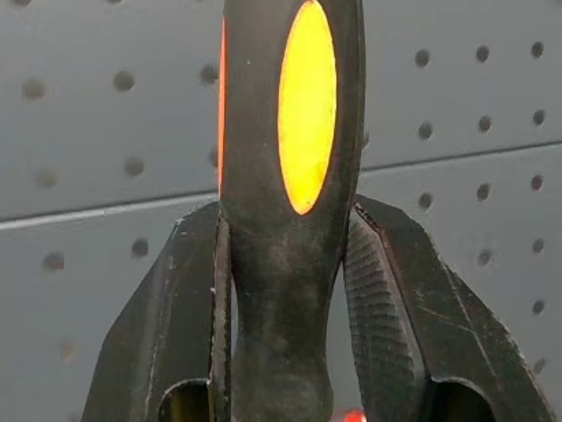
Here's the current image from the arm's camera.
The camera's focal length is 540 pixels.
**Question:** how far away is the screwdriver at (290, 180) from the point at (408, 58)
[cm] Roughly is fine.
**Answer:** They're about 12 cm apart.

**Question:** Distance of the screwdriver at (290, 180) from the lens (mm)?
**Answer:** Looks like 82 mm.

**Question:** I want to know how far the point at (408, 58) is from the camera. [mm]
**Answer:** Its depth is about 183 mm.

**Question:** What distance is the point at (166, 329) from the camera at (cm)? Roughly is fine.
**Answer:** That's 7 cm.

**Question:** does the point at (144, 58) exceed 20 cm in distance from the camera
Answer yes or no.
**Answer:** No.

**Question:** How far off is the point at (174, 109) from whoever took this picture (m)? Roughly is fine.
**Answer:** Depth: 0.16 m.

